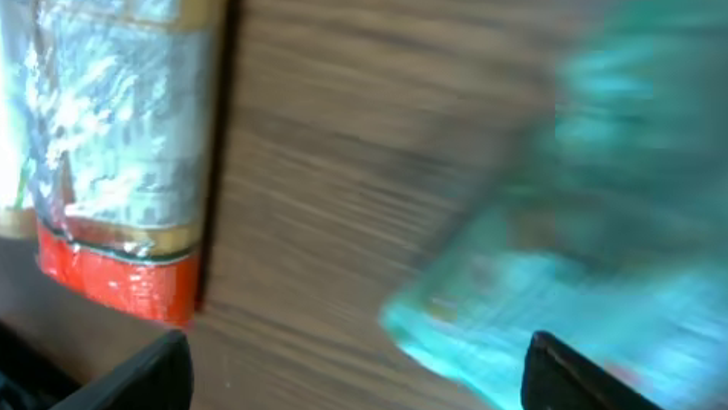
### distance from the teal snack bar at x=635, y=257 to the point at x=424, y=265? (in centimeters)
Close to 6.3 centimeters.

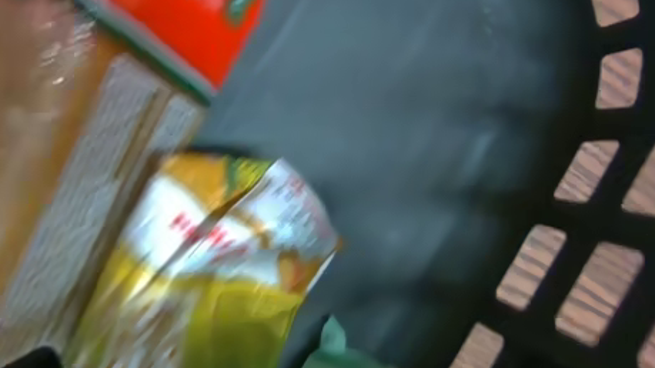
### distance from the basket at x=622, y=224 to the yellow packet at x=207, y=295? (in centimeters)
Close to 11.1 centimeters.

